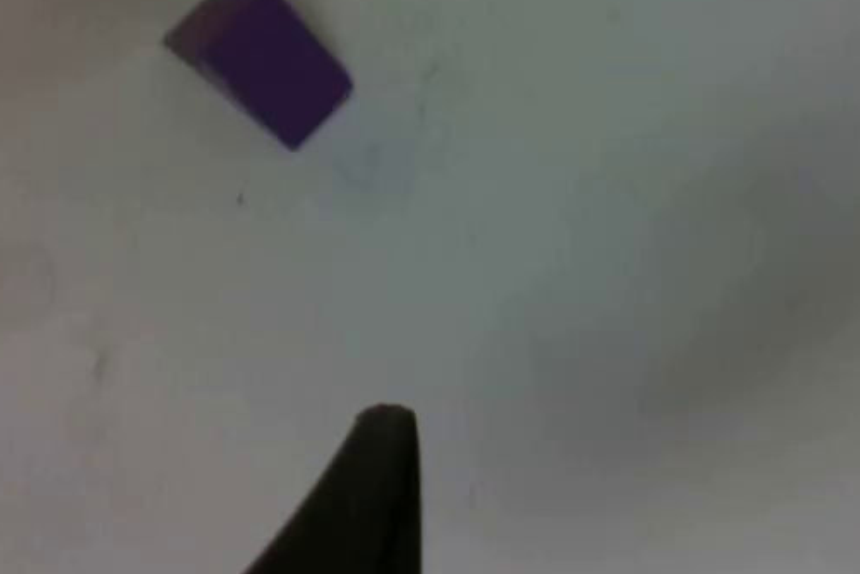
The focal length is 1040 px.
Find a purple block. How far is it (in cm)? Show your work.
Pixel: (250, 45)
Edges: (205, 1), (322, 118)
Size in pixels = sqrt((322 - 205)^2 + (118 - 1)^2) = 165 px
Physical size ≈ 5.7 cm
Depth = focal length * physical size / size in pixels = 1040 * 5.7 / 165 = 35.9 cm
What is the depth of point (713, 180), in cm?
32.7
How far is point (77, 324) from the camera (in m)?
0.311
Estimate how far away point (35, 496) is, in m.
0.291
